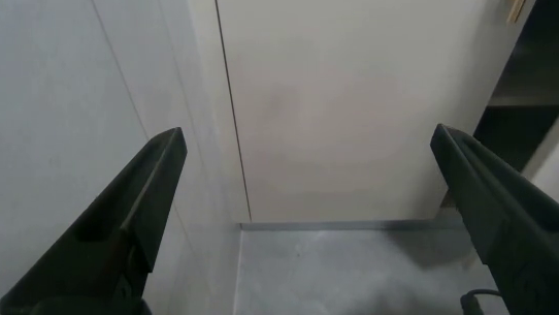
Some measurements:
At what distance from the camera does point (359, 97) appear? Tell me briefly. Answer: The distance between the lens and point (359, 97) is 0.484 metres.
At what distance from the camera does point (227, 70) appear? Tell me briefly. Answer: The distance between the lens and point (227, 70) is 0.448 metres.
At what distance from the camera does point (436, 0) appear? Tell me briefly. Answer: The distance between the lens and point (436, 0) is 0.384 metres.
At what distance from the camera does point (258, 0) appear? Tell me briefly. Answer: The distance between the lens and point (258, 0) is 0.379 metres.
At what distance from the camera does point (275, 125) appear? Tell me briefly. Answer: The distance between the lens and point (275, 125) is 0.521 metres.
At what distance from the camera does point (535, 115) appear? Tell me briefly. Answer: The distance between the lens and point (535, 115) is 0.514 metres.
